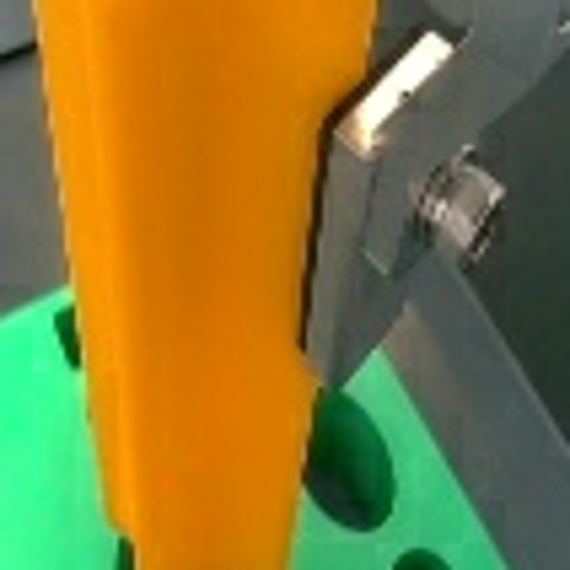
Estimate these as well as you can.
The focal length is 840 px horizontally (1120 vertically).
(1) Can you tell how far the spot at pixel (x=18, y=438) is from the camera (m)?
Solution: The camera is 0.334 m from the spot at pixel (x=18, y=438).
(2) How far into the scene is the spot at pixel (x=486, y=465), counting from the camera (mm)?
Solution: It's 403 mm away.
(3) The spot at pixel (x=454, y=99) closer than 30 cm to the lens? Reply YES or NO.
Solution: YES
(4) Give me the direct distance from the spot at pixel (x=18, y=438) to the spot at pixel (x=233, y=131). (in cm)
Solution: Estimated: 23.6 cm.
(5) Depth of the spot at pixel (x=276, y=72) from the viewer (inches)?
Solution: Roughly 4.9 in from the viewpoint.
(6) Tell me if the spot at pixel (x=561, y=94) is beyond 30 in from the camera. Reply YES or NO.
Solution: NO
